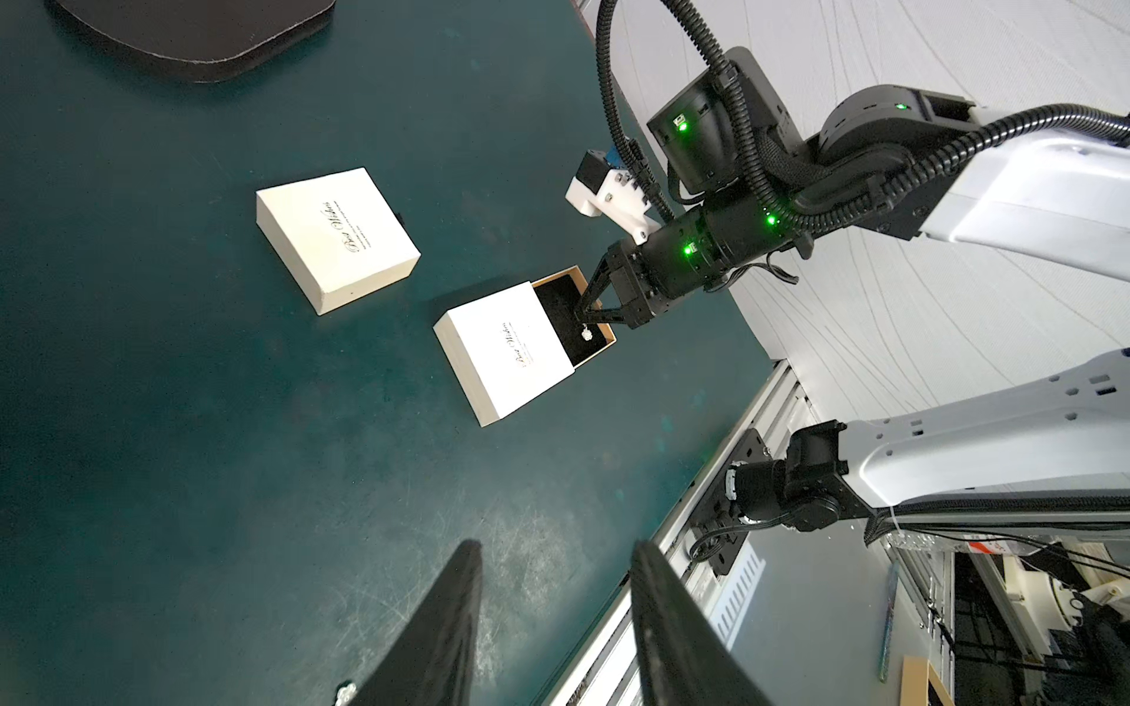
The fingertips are 9 inches off the work surface.
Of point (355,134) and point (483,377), point (355,134) is lower.
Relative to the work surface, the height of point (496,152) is 0 inches.
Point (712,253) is 7 inches above the work surface.
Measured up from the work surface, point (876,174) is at 11 inches.
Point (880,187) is 11 inches above the work surface.
